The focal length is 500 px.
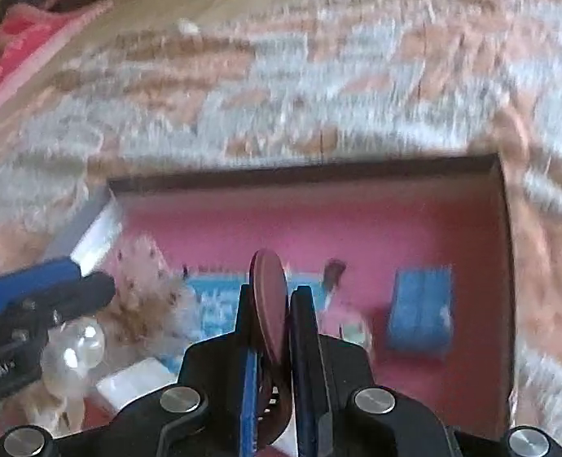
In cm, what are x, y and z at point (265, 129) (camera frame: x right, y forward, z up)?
(-1.4, 44.3, 8.9)

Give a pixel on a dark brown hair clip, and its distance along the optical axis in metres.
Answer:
[266,295], 0.109 metres

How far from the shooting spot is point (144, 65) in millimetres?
645

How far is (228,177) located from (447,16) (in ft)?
1.13

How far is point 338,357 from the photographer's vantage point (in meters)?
0.10

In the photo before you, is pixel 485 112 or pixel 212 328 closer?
pixel 212 328

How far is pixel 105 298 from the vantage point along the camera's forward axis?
0.22 meters

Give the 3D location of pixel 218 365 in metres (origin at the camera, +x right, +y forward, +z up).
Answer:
(-0.012, 0.095, -0.027)

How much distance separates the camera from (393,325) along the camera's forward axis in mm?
225

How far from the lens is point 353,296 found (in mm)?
278

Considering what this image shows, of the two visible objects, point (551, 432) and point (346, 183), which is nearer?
point (551, 432)

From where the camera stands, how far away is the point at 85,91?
0.66 metres

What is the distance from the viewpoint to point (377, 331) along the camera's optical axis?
25.5 centimetres

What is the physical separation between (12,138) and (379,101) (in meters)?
0.51

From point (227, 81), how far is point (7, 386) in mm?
451

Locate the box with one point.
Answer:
[502,263]

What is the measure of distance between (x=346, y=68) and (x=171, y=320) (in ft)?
1.09

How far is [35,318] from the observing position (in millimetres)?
176

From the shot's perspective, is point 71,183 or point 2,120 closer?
point 71,183
